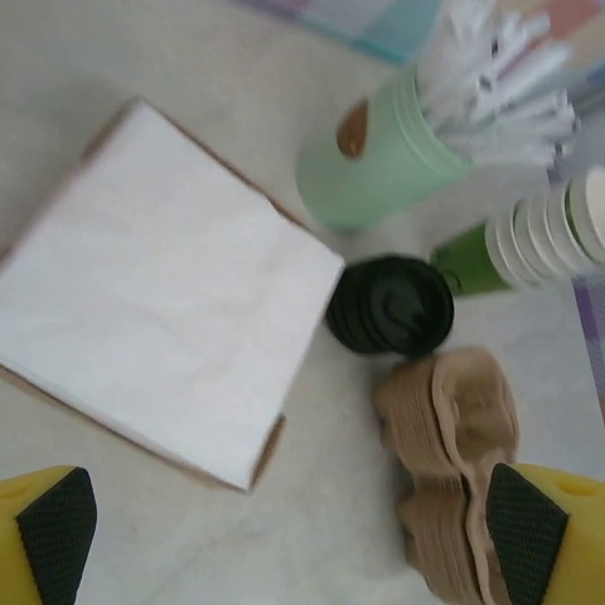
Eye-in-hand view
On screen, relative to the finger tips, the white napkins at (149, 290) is higher.
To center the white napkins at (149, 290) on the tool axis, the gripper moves 8.9 cm to the left and 6.0 cm down.
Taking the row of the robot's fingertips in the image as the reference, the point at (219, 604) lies below it.
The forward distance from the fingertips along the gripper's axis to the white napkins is 22.4 cm.
